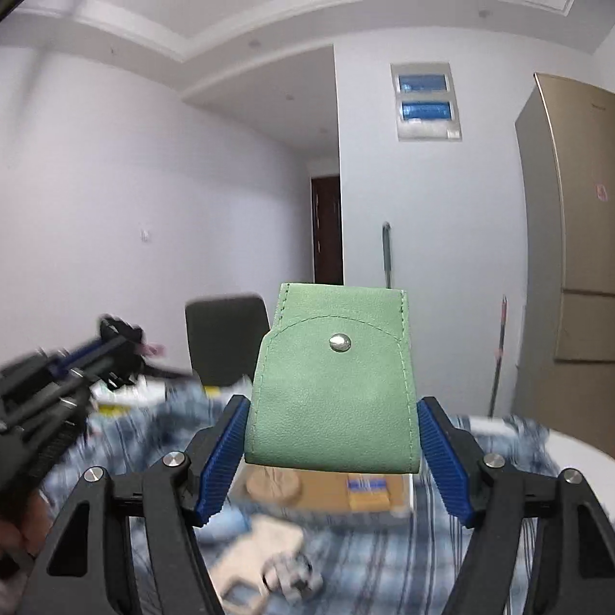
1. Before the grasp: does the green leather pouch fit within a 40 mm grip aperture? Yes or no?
no
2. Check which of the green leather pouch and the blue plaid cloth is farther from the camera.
blue plaid cloth
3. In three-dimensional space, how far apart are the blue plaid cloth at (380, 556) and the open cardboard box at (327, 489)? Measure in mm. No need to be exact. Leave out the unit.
141
